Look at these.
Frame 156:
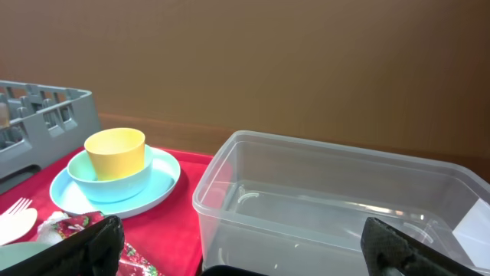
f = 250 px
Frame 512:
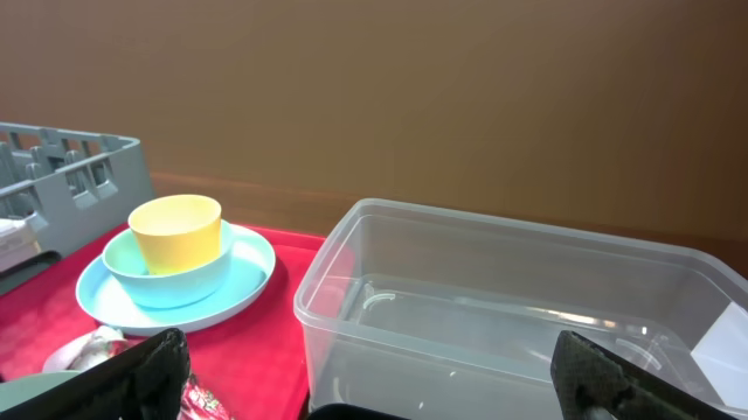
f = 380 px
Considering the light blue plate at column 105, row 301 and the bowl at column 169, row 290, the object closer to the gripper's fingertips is the bowl.
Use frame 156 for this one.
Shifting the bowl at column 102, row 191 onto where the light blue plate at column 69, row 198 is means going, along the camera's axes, 6 cm left, 2 cm down and 3 cm forward.
